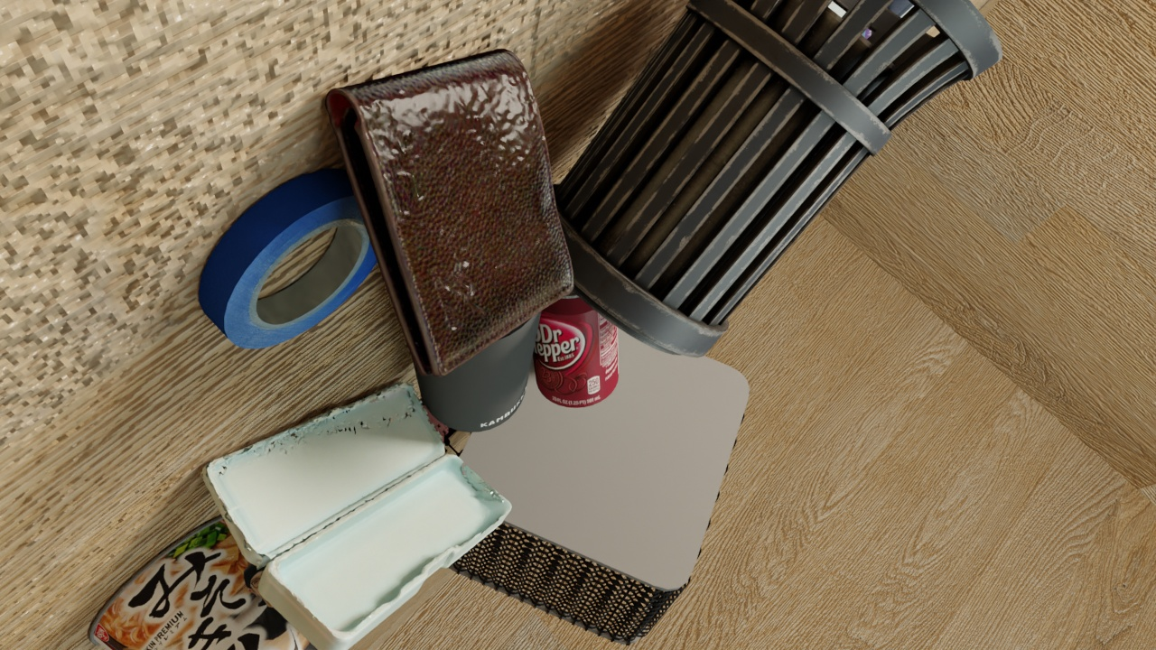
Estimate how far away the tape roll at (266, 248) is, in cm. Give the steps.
Edges: (207, 317), (358, 205)
Real size ≈ 8.3 cm
Size in the image = √((358 - 207)² + (317 - 205)²) = 188 px
Focal length ≈ 830 px
Distance = focal length × real size / size in the image = 830 × 8.3 / 188 = 36.6 cm
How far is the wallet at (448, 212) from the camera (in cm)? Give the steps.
Edges: (416, 70), (505, 337)
Real size ≈ 12.1 cm
Size in the image = √((505 - 416)² + (337 - 70)²) = 281 px
Distance = focal length × real size / size in the image = 830 × 12.1 / 281 = 35.7 cm
